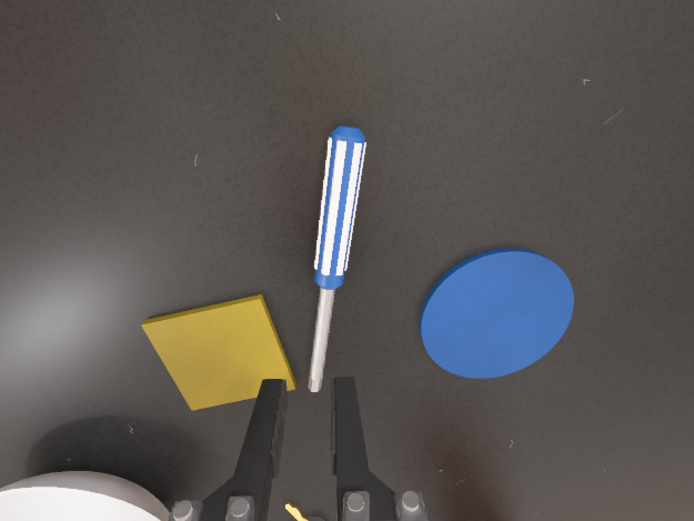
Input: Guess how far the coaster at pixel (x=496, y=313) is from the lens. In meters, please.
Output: 0.193 meters
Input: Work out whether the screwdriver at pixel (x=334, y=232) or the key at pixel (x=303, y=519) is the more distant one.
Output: the key
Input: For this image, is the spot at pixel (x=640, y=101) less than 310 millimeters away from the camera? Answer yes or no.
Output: yes
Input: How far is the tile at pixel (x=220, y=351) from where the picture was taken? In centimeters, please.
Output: 19.3 centimeters
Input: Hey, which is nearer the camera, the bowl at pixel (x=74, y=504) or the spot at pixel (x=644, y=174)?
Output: the spot at pixel (x=644, y=174)
